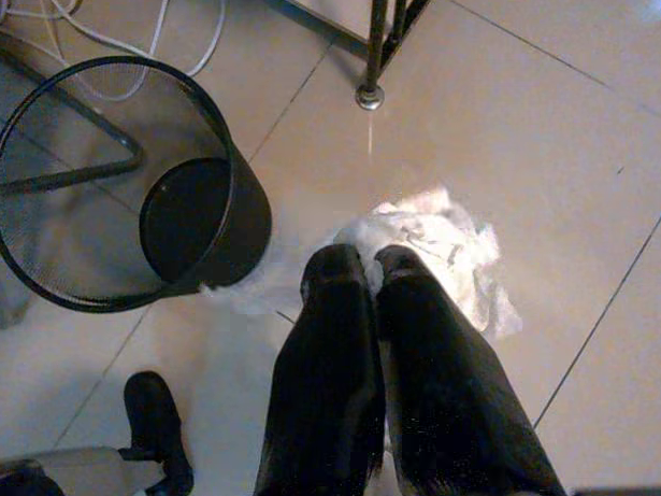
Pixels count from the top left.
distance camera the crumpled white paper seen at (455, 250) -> 4.6 in
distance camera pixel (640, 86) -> 26.4 in
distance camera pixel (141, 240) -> 27.6 in
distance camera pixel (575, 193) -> 26.1 in
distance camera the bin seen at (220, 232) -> 16.9 in
